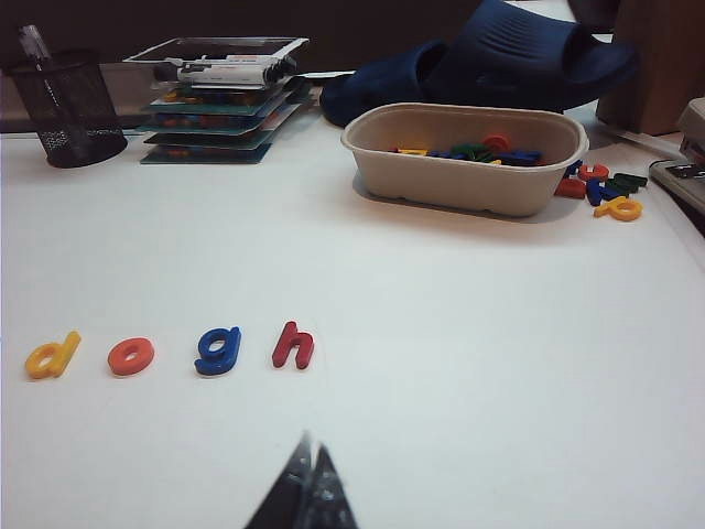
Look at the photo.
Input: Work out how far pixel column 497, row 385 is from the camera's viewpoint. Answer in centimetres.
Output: 25.9 centimetres
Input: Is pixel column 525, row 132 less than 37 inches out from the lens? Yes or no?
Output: Yes
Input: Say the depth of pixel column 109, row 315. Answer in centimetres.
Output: 32.7 centimetres
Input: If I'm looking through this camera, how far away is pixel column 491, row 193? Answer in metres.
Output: 0.375 metres
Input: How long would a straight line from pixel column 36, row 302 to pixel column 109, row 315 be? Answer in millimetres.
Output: 62 millimetres
